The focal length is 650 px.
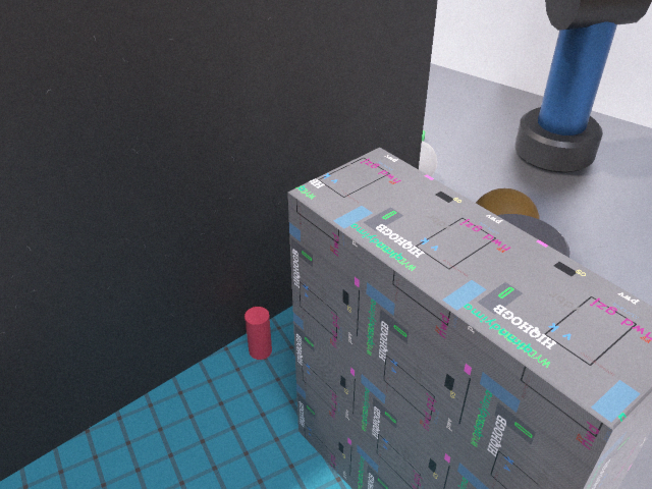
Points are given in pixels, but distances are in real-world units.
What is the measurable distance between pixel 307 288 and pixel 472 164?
1.281 feet

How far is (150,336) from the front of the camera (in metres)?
0.42

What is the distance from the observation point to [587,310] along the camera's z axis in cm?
24.1

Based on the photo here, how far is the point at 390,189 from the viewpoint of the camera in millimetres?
297

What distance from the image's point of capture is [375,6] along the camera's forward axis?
40.6 cm

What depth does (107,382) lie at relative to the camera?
1.360ft

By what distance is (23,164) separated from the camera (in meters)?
0.30

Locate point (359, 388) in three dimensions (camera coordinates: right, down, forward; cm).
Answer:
(1.7, 7.3, 32.7)

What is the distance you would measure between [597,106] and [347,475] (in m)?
0.55

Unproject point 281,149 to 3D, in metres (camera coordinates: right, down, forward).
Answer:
(-0.028, -0.061, 0.414)

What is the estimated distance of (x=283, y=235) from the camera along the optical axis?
18.08 inches

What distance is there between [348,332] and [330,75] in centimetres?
17.9

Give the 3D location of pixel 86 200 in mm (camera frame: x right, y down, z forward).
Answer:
(-126, -23, 335)

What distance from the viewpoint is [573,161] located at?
2.107ft

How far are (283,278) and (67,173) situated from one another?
0.20 meters

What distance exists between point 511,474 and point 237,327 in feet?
0.86

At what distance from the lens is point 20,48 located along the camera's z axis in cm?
27.5

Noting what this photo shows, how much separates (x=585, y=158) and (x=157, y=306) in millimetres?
448
